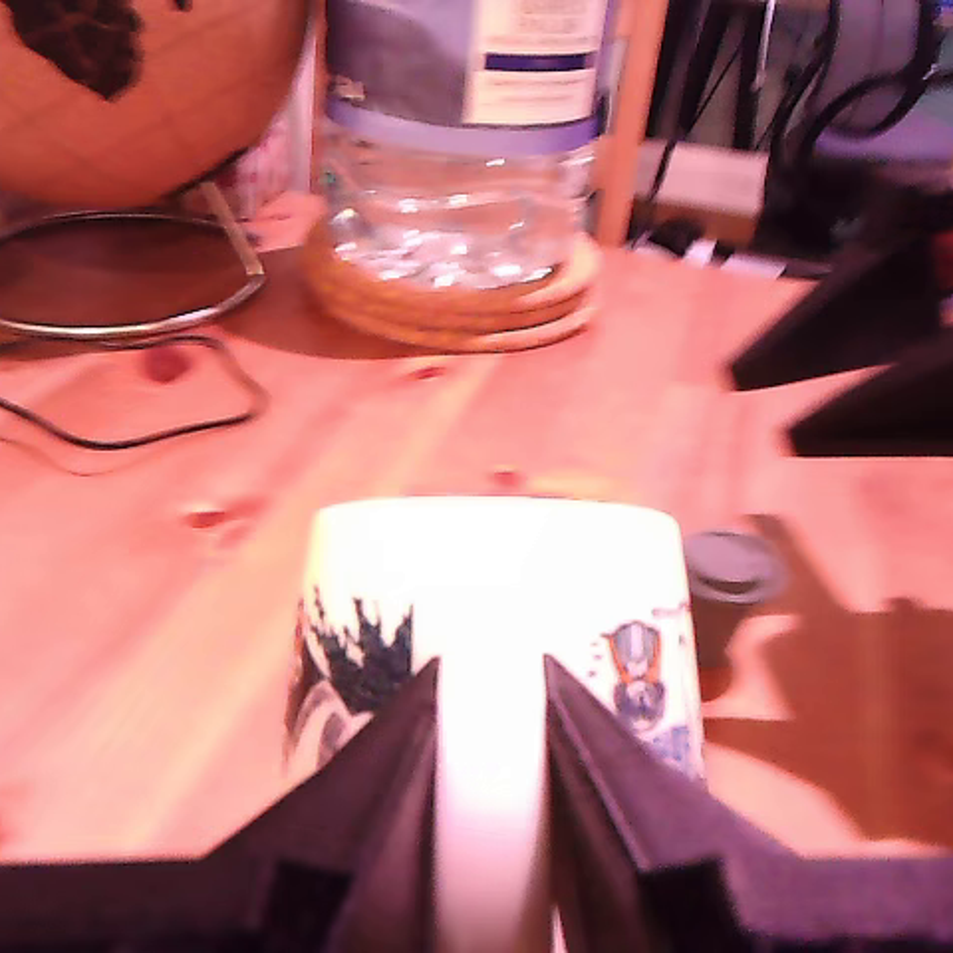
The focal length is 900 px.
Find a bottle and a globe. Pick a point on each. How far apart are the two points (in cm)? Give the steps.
Bottle: pixel (461, 100), depth ≈ 44.1 cm
Globe: pixel (96, 104), depth ≈ 41.7 cm
Gap across the image ≈ 16.9 cm
Depth gap = 44.1 - 41.7 = 2.4 cm
Straight-line distance = sqrt(gap across the image^2 + depth gap^2) = sqrt(16.9^2 + 2.4^2) = 17.1 cm
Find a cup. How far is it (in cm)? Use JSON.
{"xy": [483, 584], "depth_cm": 13.8}
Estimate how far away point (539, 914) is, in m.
0.112
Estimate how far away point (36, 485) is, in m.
0.379
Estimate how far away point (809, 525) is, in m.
0.397
